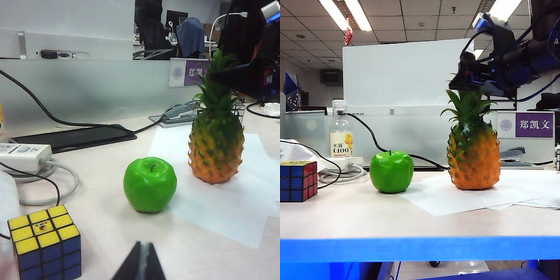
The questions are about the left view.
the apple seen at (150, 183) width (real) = 3.0 inches
